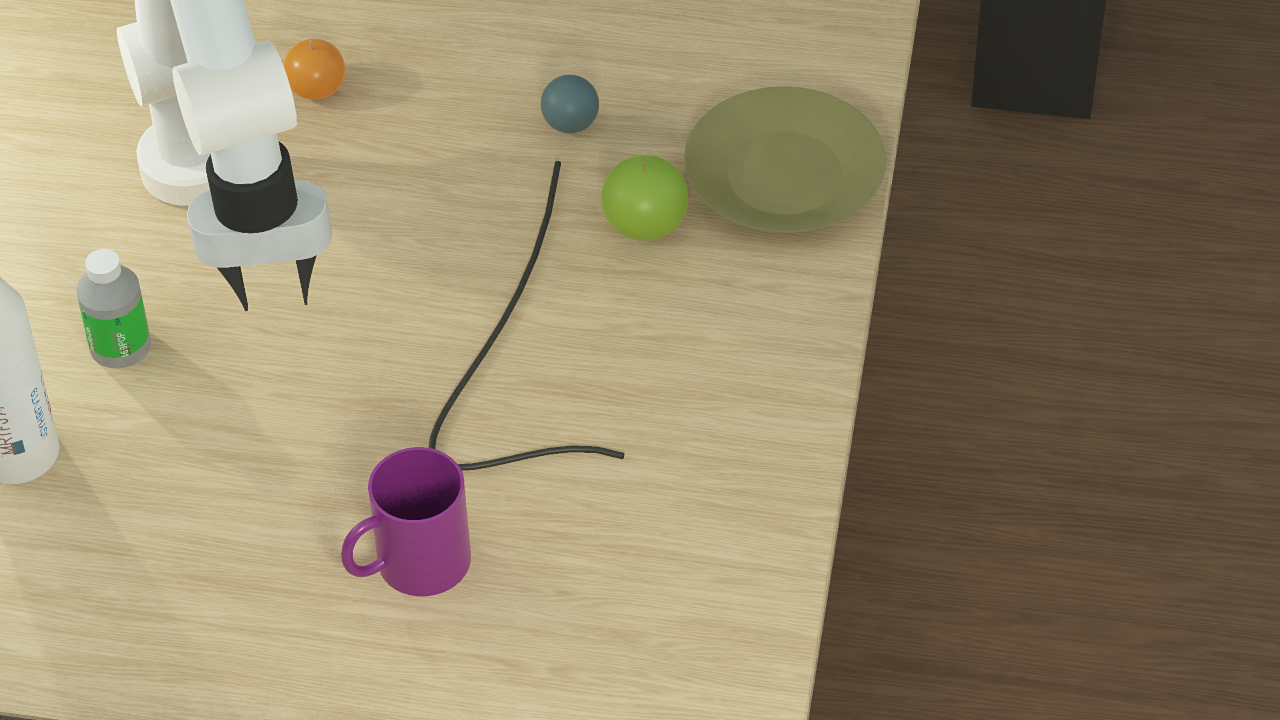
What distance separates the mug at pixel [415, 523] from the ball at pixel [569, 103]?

~0.56m

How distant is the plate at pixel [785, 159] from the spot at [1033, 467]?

~0.71m

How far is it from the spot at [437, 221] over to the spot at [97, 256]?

~0.34m

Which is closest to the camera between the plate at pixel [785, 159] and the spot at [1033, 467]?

the plate at pixel [785, 159]

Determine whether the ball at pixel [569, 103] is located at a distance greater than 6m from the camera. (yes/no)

no

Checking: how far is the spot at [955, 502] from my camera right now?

~3.56m

